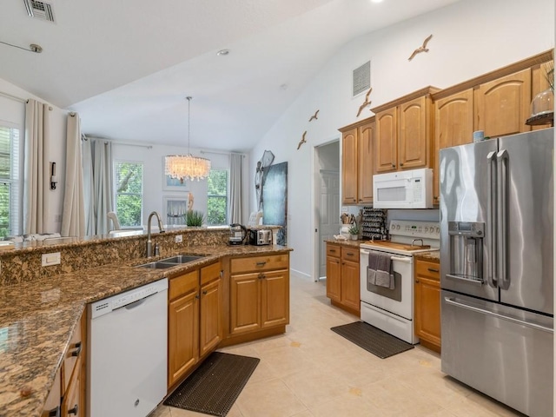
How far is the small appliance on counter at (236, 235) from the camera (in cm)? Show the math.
Edge pixels: (237, 223), (237, 245)
Real size ≈ 25.0 cm
Size in the image = 245 - 223 = 22 px
Focal length ≈ 290 px
Depth = focal length * real size / size in the image = 290 * 25.0 / 22 = 329.5 cm
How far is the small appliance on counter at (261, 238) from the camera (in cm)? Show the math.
Edge pixels: (248, 237), (272, 237)
Real size ≈ 27.4 cm
Size in the image = 272 - 248 = 24 px
Depth = focal length * real size / size in the image = 290 * 27.4 / 24 = 331.1 cm
